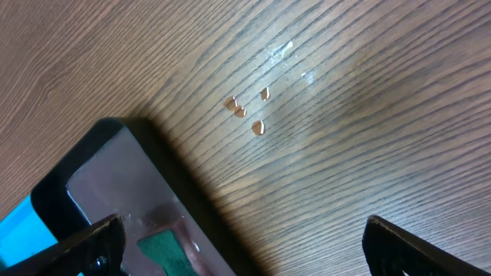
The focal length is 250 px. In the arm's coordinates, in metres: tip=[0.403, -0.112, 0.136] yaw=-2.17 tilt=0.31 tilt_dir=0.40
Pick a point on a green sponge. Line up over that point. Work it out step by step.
Green sponge: at (166, 249)
Going straight down, the gripper lands at: (284, 138)
Offset right in the picture: about -0.115 m
Offset up in the picture: about -0.124 m
Picture right, in the arm's axes = (cos(yaw), sin(yaw)) = (cos(-2.17), sin(-2.17)) = (-0.564, -0.826)
Picture up, in the arm's axes = (-sin(yaw), cos(yaw)) = (0.826, -0.564)
Move = offset right * picture right + offset up * picture up = -0.115 * (-0.564, -0.826) + (-0.124) * (0.826, -0.564) = (-0.038, 0.165) m
Target = tip + move = (0.403, -0.112) + (-0.038, 0.165) = (0.365, 0.053) m
Length of the move = sqrt((-0.038)^2 + 0.165^2) = 0.169 m
Lined up before moving (within 0.02 m)? 0.169 >= 0.02, so no
